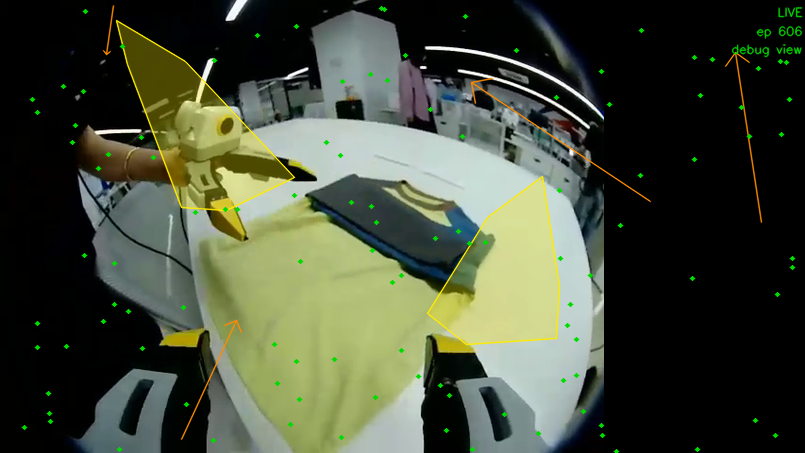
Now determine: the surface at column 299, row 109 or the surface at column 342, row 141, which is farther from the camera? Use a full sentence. Measured from the camera, the farther of the surface at column 299, row 109 and the surface at column 342, row 141 is the surface at column 299, row 109.
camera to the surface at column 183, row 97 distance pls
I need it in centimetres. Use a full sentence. Along the camera's viewing axis, the surface at column 183, row 97 is 324.7 centimeters out.
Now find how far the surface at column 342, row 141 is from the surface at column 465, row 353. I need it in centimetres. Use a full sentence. Measured in 3D, the distance from the surface at column 465, row 353 to the surface at column 342, row 141 is 83.0 centimeters.
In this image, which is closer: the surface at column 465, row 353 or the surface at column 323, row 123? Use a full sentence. Looking at the surface at column 465, row 353 and the surface at column 323, row 123, what sits nearer the lens is the surface at column 465, row 353.
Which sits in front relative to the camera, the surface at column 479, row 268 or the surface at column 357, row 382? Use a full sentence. Out of the surface at column 479, row 268 and the surface at column 357, row 382, closest to the camera is the surface at column 357, row 382.
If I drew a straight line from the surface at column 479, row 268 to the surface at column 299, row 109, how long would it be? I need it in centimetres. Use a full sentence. The direct distance between the surface at column 479, row 268 and the surface at column 299, row 109 works out to 530.5 centimeters.
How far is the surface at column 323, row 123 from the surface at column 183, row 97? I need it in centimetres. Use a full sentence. Between the surface at column 323, row 123 and the surface at column 183, row 97, the distance is 488.9 centimeters.
